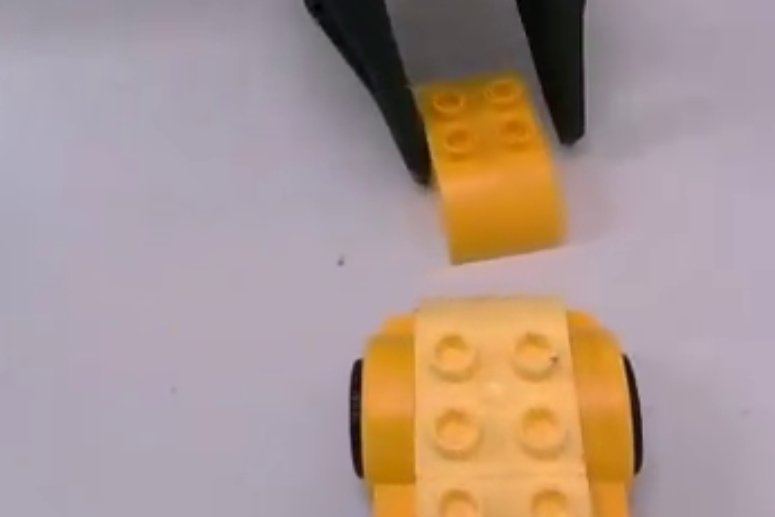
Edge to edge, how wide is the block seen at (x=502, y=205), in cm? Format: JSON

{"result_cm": 3.2}

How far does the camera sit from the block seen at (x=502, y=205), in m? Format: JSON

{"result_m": 0.235}

